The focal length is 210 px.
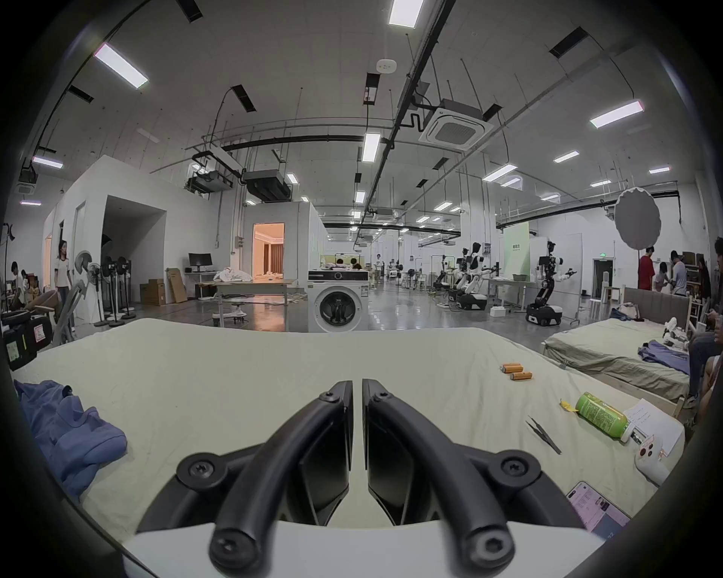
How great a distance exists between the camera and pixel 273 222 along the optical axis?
6571mm

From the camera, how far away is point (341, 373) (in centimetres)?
58.6

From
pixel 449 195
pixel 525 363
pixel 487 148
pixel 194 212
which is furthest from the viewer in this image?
pixel 449 195

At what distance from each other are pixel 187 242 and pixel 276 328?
440.1 centimetres

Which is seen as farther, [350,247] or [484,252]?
[350,247]

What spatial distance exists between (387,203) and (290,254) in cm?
538.3

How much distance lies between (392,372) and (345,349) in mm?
238

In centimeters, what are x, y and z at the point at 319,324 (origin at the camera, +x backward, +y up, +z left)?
(-203.8, -34.1, 41.3)

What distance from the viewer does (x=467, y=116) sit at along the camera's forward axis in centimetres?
231.3

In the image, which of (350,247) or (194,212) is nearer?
(194,212)

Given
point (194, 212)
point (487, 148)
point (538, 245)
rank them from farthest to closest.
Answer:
point (487, 148), point (194, 212), point (538, 245)

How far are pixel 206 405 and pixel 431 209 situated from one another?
9527mm

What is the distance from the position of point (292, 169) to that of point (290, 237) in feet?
11.798

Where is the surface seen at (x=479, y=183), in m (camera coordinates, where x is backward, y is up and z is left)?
(-6.153, 3.690, -4.127)

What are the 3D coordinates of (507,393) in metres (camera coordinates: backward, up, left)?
(-0.419, -0.264, -0.369)

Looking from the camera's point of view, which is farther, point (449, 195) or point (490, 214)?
point (449, 195)

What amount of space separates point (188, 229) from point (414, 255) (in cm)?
779.2

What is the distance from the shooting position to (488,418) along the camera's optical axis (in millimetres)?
343

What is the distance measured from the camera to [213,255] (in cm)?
568.3

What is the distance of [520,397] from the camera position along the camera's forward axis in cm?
39.0

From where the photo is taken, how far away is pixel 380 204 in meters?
9.296

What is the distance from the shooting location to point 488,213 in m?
6.226

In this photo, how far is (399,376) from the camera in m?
0.562
